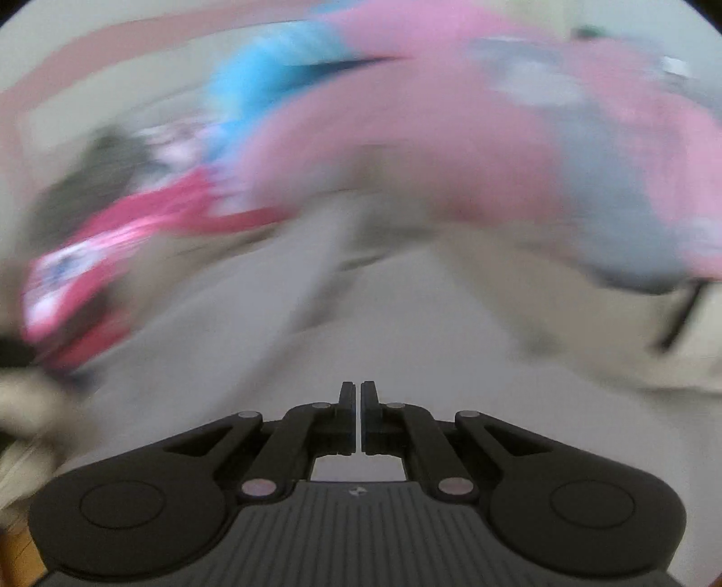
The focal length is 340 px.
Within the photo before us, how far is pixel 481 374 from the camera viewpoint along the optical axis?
0.647 feet

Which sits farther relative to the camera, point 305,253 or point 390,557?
point 305,253

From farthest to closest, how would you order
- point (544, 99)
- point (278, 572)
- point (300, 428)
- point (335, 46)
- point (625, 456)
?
point (335, 46)
point (544, 99)
point (625, 456)
point (300, 428)
point (278, 572)

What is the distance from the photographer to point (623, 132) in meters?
0.192

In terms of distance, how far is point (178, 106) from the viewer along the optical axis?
80.9 centimetres

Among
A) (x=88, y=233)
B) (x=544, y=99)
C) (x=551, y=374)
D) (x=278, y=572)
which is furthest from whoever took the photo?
(x=88, y=233)

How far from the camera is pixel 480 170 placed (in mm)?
255

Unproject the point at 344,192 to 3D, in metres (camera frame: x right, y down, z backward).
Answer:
(-0.015, -0.122, -0.324)

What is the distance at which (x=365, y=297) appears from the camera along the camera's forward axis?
0.241 metres

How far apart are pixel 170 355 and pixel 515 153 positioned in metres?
0.318

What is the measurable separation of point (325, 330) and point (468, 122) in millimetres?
218

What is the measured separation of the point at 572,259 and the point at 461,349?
0.129 m

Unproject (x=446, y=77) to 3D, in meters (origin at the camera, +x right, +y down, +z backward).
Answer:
(0.092, -0.249, -0.285)

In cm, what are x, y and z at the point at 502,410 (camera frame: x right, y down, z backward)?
(8.2, 5.5, -17.6)

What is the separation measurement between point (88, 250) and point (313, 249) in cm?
50.0

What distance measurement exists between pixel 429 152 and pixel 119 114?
990mm

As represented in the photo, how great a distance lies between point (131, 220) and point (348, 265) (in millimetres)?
499

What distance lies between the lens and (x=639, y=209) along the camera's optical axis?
18.6 cm

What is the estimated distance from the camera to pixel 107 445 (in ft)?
0.614

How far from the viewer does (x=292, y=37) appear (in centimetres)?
33.0

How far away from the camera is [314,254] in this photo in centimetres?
24.8

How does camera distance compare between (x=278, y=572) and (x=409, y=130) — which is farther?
(x=409, y=130)
